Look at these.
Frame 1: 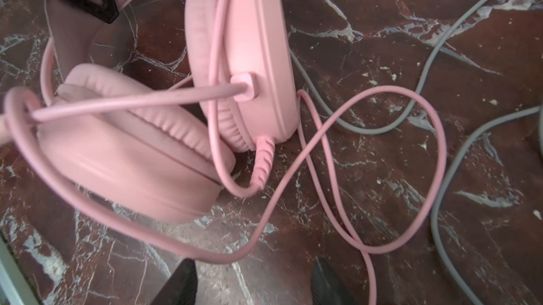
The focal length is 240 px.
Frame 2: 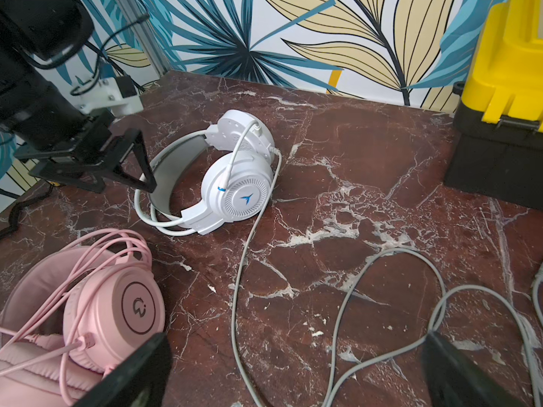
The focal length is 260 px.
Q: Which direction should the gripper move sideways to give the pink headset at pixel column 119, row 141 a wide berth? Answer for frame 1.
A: right
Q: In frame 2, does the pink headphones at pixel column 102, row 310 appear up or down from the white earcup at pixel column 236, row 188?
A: down
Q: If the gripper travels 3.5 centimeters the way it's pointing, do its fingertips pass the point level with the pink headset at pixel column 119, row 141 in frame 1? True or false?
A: true
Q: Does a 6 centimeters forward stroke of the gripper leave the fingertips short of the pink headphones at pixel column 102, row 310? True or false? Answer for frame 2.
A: true
